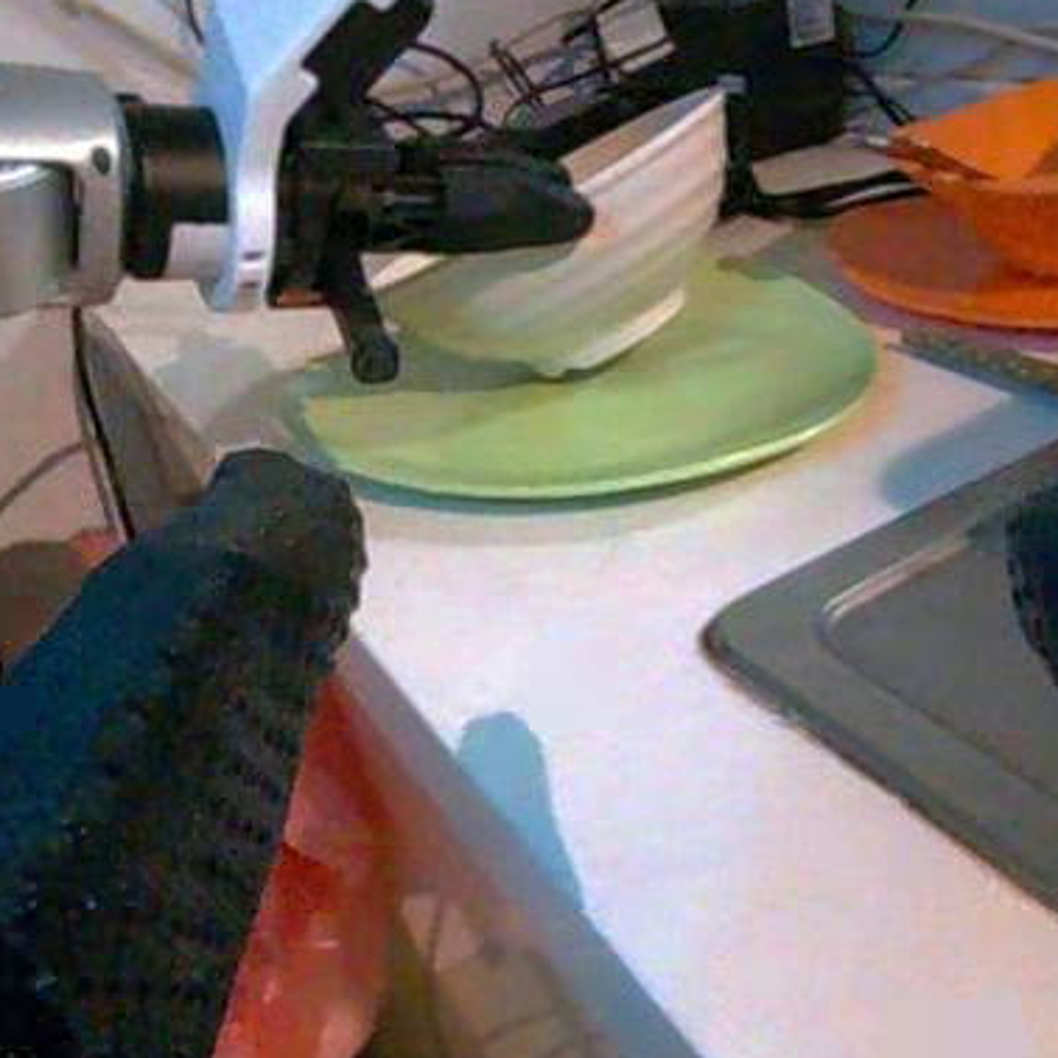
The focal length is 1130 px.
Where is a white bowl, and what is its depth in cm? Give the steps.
Position in the image: (566, 306)
Edge pixels: (464, 354), (726, 158)
Apparent size = √((726 − 464)² + (354 − 158)²) = 327 px
Physical size ≈ 11.7 cm
Depth = focal length × physical size / apparent size = 1130 × 11.7 / 327 = 40.4 cm
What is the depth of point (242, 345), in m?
0.577
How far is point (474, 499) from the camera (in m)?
0.374
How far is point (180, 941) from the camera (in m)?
0.067
